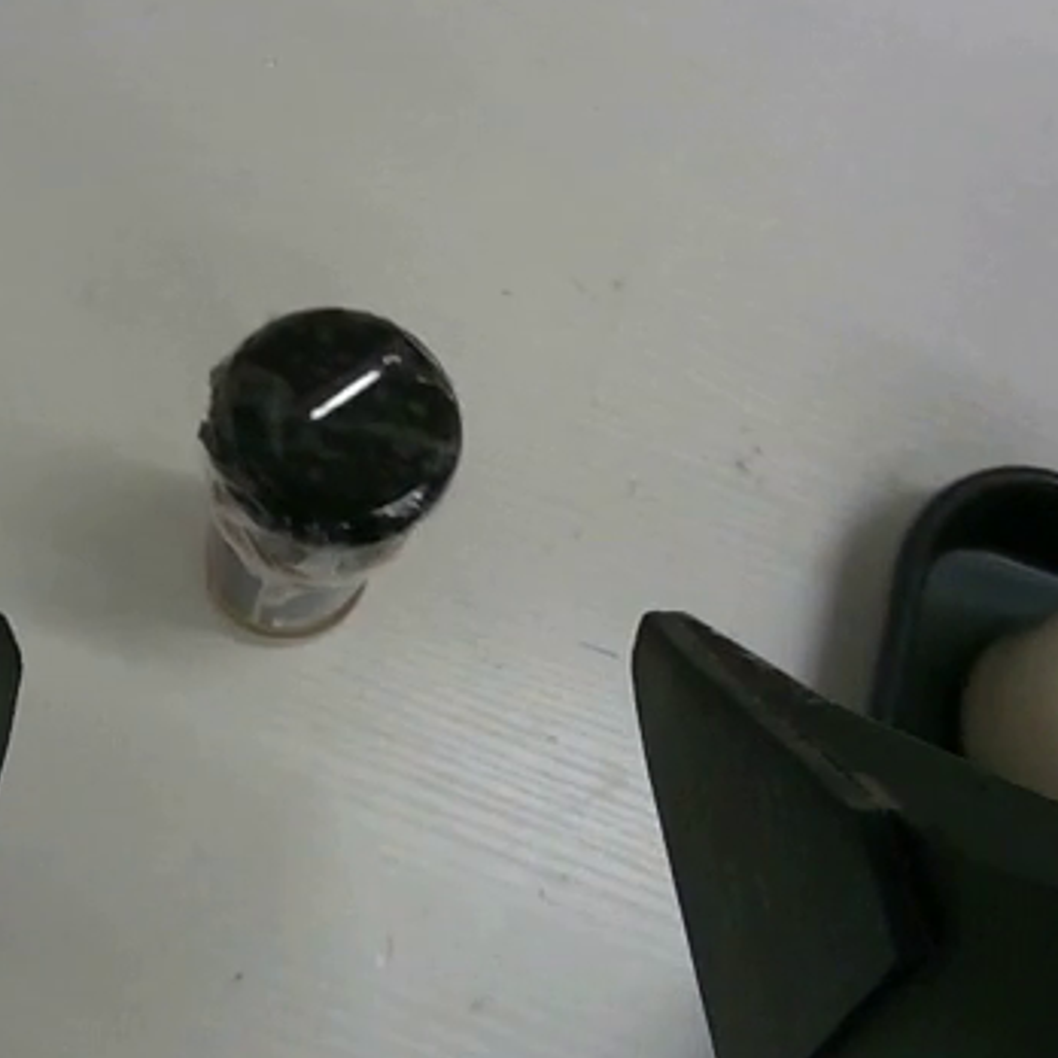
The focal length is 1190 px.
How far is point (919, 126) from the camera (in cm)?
35.1
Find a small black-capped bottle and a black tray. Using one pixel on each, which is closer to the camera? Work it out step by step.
Small black-capped bottle: pixel (329, 433), depth ≈ 18.6 cm
Black tray: pixel (1019, 545), depth ≈ 31.3 cm
Compare the depths: 18.6 < 31.3
Answer: small black-capped bottle
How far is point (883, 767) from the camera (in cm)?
9.1
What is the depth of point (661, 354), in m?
0.318
